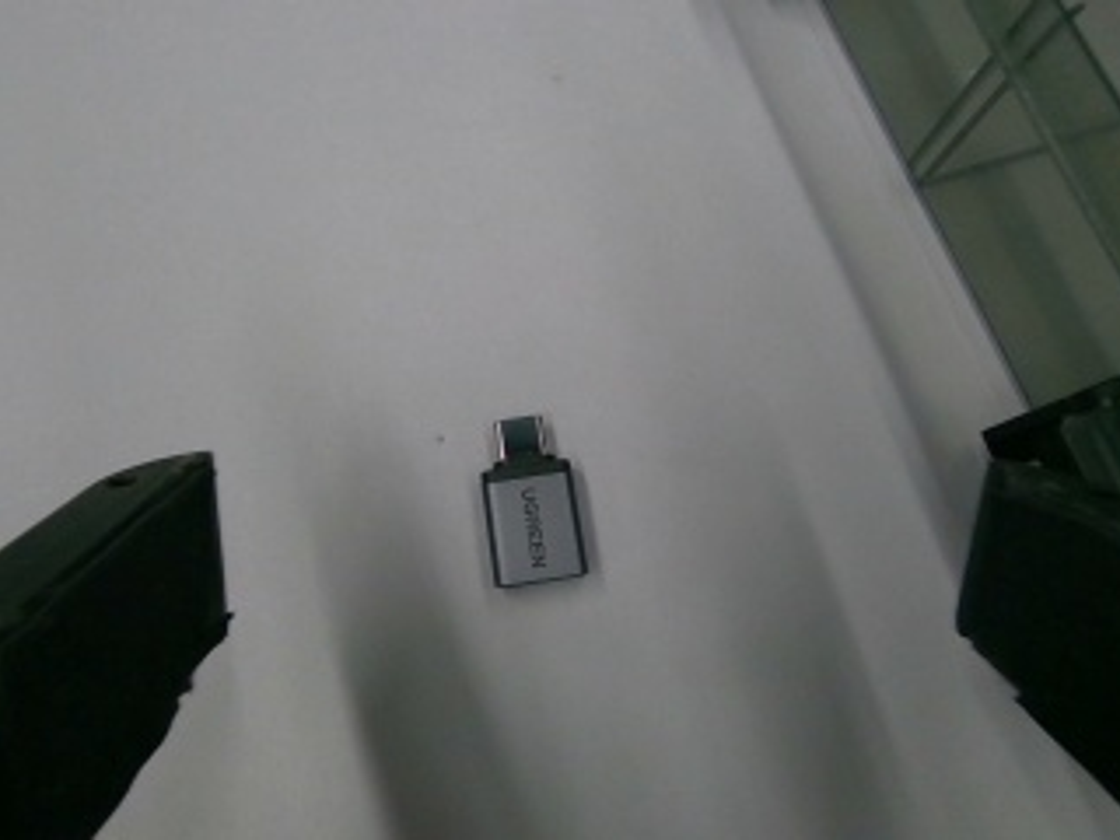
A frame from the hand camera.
<question>wondering how long the small dark adapter at (x=537, y=551) is
Give it in centimeters. Number only.</question>
<answer>2.6</answer>
<question>Give your best guess for how wide the small dark adapter at (x=537, y=551) is. Give it in centimeters. Number only.</question>
<answer>1.4</answer>
<question>please estimate depth for the small dark adapter at (x=537, y=551)
Give it in centimeters. Number only.</question>
<answer>11.7</answer>
